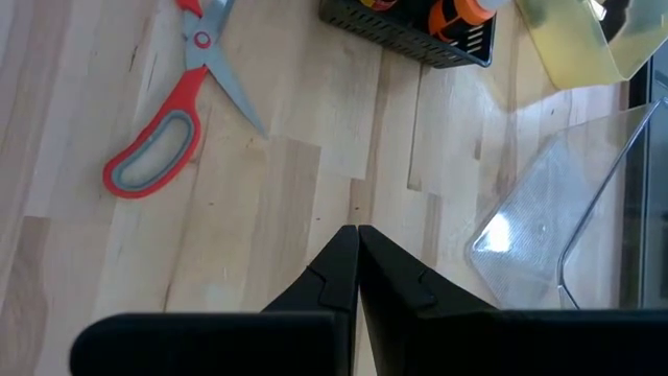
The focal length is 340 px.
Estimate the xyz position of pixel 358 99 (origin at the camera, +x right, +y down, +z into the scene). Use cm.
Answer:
(2.3, -7.4, 29.0)

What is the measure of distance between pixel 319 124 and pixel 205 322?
247 mm

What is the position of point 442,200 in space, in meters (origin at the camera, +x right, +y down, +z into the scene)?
(0.105, 0.013, 0.324)

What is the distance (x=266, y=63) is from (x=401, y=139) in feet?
0.44

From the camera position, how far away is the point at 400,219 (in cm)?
30.3

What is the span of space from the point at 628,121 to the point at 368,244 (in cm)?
36.2

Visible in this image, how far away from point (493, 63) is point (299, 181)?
25.5cm

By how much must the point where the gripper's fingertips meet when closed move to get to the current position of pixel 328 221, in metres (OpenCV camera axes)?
(-0.013, 0.010, 0.165)

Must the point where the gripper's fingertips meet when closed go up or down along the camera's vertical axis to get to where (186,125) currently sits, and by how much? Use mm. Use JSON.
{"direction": "up", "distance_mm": 60}

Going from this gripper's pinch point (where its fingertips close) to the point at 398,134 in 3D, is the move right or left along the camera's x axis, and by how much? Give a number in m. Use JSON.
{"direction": "right", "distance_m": 0.049}

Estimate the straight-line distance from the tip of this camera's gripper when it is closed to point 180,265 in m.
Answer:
0.17

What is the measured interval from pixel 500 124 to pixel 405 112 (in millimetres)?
125

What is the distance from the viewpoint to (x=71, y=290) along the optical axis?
0.20 metres

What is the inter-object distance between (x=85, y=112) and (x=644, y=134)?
631mm

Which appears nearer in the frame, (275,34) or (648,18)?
(275,34)

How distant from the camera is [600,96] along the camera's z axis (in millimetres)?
445

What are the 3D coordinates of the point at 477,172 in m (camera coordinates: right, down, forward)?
(0.149, -0.014, 0.345)

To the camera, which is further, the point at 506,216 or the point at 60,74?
the point at 506,216

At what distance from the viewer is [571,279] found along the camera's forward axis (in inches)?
15.88

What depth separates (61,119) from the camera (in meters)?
0.20

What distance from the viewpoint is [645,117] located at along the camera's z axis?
0.30m

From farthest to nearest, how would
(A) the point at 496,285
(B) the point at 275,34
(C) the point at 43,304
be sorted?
1. (A) the point at 496,285
2. (B) the point at 275,34
3. (C) the point at 43,304

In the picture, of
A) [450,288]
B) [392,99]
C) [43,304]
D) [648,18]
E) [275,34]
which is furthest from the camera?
[648,18]

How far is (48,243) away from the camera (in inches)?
7.80

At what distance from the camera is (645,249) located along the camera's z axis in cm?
44.4

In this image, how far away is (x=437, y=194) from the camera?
322 mm

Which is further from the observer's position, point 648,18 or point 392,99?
point 648,18
